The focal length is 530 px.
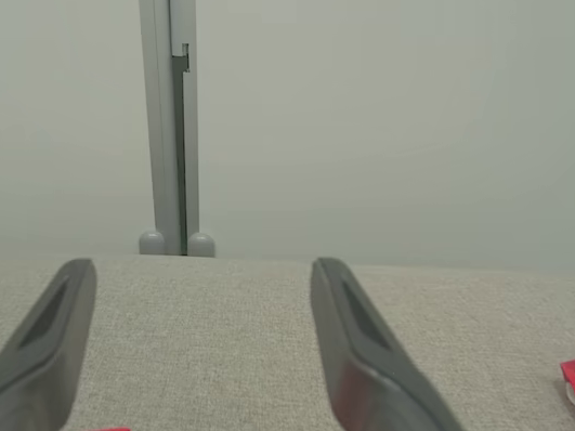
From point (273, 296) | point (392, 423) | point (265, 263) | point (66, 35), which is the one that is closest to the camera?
point (392, 423)

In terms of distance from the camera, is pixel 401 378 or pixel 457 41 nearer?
pixel 401 378

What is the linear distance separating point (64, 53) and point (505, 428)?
2.058 ft

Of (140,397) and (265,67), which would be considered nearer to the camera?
(140,397)

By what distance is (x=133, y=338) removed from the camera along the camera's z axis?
308mm

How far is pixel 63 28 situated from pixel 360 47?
0.368 metres

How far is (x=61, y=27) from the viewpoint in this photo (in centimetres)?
64.3

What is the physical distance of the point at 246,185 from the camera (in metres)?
0.728

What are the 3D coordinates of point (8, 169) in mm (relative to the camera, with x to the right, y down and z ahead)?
(-397, -67, 708)

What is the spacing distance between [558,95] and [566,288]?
1.144 ft

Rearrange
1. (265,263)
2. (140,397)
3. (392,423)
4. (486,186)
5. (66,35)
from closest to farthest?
(392,423) → (140,397) → (265,263) → (66,35) → (486,186)

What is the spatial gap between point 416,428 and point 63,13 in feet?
2.285

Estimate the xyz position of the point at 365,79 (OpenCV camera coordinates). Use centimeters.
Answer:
(9.0, -16.5, 67.8)

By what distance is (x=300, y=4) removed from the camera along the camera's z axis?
2.112 ft

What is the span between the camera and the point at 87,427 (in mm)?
238

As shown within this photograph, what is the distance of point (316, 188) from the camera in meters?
0.732

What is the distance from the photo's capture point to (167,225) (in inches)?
29.68

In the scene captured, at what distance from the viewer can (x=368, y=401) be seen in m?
0.082

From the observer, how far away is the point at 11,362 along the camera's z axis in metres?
0.073

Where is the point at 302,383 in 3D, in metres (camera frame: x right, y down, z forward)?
(0.007, 0.089, 0.286)

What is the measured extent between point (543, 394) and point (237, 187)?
49.1 cm

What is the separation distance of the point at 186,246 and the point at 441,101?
1.274 feet

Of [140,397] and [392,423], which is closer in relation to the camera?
[392,423]
